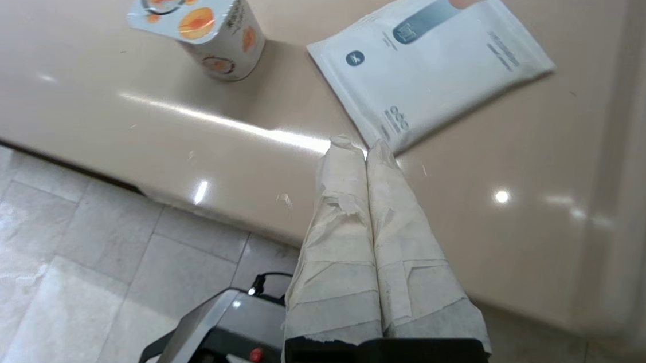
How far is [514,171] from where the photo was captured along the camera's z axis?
0.736 ft

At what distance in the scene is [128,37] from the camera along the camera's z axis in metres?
0.33

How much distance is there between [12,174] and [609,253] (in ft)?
6.08

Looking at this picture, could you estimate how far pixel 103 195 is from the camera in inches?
53.44

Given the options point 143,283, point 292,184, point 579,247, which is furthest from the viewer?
point 143,283

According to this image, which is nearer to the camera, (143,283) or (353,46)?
(353,46)

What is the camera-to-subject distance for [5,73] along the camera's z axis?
1.132 feet

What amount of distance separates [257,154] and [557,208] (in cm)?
19.4

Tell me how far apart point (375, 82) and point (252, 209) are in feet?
0.40

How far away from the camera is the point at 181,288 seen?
3.881ft

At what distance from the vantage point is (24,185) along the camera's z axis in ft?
4.68

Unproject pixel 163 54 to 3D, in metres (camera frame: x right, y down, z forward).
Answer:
(-0.132, -0.106, 0.312)

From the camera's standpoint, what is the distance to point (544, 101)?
232mm

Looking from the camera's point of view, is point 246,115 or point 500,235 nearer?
point 500,235

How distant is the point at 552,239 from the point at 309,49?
20.6 centimetres

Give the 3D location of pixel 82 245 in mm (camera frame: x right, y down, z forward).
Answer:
(-856, 229, 1336)

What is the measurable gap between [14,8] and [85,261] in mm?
1176

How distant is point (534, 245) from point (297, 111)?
0.573 ft

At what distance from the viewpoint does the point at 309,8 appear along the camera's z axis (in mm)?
293

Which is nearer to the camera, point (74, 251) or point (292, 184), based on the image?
point (292, 184)

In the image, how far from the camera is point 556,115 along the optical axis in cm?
22.8

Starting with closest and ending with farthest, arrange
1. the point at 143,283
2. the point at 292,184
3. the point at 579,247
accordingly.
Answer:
the point at 579,247
the point at 292,184
the point at 143,283

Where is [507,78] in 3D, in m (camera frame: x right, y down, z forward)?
(0.119, -0.067, 0.237)
